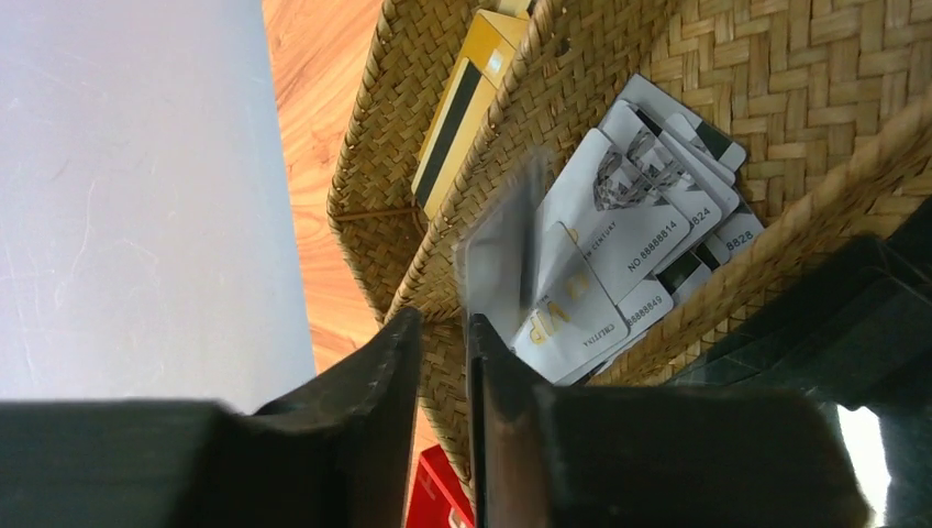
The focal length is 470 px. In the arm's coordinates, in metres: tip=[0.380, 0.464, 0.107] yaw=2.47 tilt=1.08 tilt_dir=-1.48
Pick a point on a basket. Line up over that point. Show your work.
Basket: at (803, 72)
Going straight down, the gripper lands at: (586, 285)
Offset right in the picture ≈ 0.064 m
Offset up in the picture ≈ 0.072 m
Picture right, in the arm's axes = (cos(yaw), sin(yaw)) = (cos(2.47), sin(2.47)) = (-0.783, 0.622)
Picture up, in the arm's axes = (-sin(yaw), cos(yaw)) = (-0.622, -0.783)
Move = offset right * picture right + offset up * picture up = 0.064 * (-0.783, 0.622) + 0.072 * (-0.622, -0.783) = (-0.095, -0.017) m
New position = tip + move = (0.380, 0.464) + (-0.095, -0.017) = (0.285, 0.447) m
Distance to move = sqrt((-0.095)^2 + (-0.017)^2) = 0.097 m
Already lined up (within 0.02 m)? 0.097 >= 0.02, so no
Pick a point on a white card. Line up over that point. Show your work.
White card: at (625, 224)
Going straight down, the gripper lands at: (586, 285)
Offset right in the picture ≈ 0.016 m
Offset up in the picture ≈ 0.026 m
Picture right, in the arm's axes = (cos(yaw), sin(yaw)) = (cos(2.47), sin(2.47)) = (-0.783, 0.622)
Picture up, in the arm's axes = (-sin(yaw), cos(yaw)) = (-0.622, -0.783)
Move = offset right * picture right + offset up * picture up = 0.016 * (-0.783, 0.622) + 0.026 * (-0.622, -0.783) = (-0.029, -0.010) m
New position = tip + move = (0.380, 0.464) + (-0.029, -0.010) = (0.351, 0.454) m
Distance to move = sqrt((-0.029)^2 + (-0.010)^2) = 0.031 m
Already lined up (within 0.02 m)? 0.031 >= 0.02, so no
